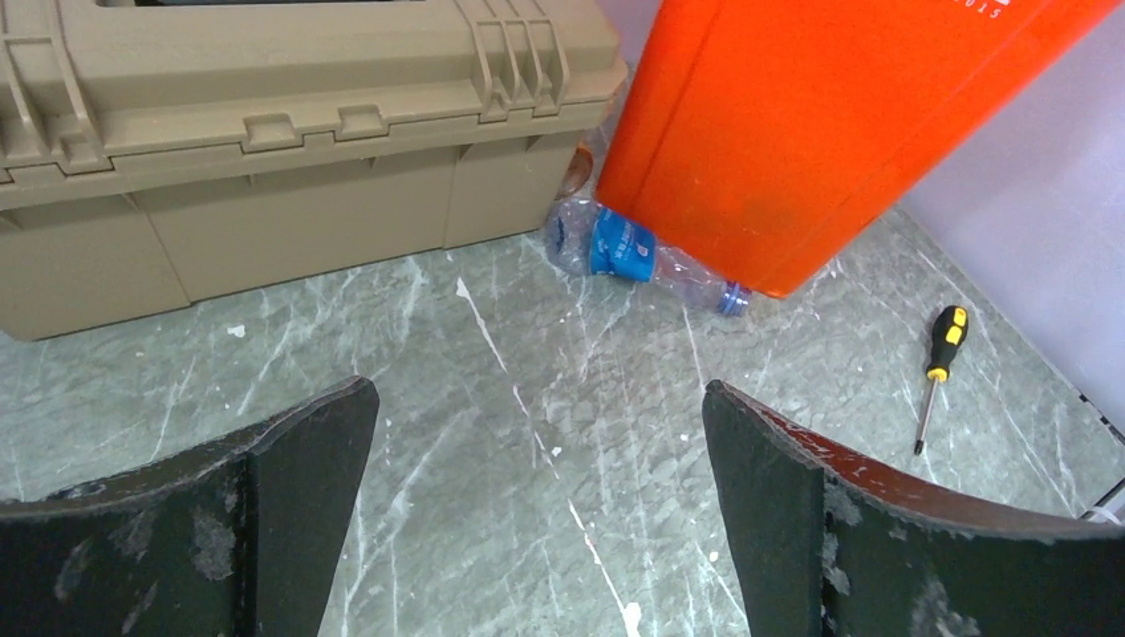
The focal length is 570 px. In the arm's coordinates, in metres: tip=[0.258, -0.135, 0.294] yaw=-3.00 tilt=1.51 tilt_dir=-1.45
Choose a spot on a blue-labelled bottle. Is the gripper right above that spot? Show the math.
Blue-labelled bottle: pixel (598, 244)
Going straight down, the gripper lands at: (441, 593)
Error right in the picture ~ 0.100 m
Error up in the picture ~ 0.286 m
Picture right, in the arm's axes = (cos(yaw), sin(yaw)) = (cos(-3.00), sin(-3.00)) = (-0.990, -0.141)
Picture up, in the arm's axes = (-sin(yaw), cos(yaw)) = (0.141, -0.990)
Move = error right * picture right + error up * picture up = 0.100 * (-0.990, -0.141) + 0.286 * (0.141, -0.990) = (-0.059, -0.297) m
Goal = tip + move = (0.258, -0.135) + (-0.059, -0.297) = (0.199, -0.432) m
Distance to move = sqrt((-0.059)**2 + (-0.297)**2) = 0.303 m
Lined up (within 0.02 m)? 0.303 >= 0.02, so no
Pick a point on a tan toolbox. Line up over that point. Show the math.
Tan toolbox: pixel (251, 145)
Going straight down, the gripper lands at: (441, 593)
Error right in the picture ~ -0.141 m
Error up in the picture ~ 0.182 m
Picture right, in the arm's axes = (cos(yaw), sin(yaw)) = (cos(-3.00), sin(-3.00)) = (-0.990, -0.141)
Picture up, in the arm's axes = (-sin(yaw), cos(yaw)) = (0.141, -0.990)
Move = error right * picture right + error up * picture up = -0.141 * (-0.990, -0.141) + 0.182 * (0.141, -0.990) = (0.165, -0.160) m
Goal = tip + move = (0.258, -0.135) + (0.165, -0.160) = (0.423, -0.295) m
Distance to move = sqrt(0.165**2 + (-0.160)**2) = 0.230 m
Lined up to begin with (within 0.02 m)? 0.230 >= 0.02, so no
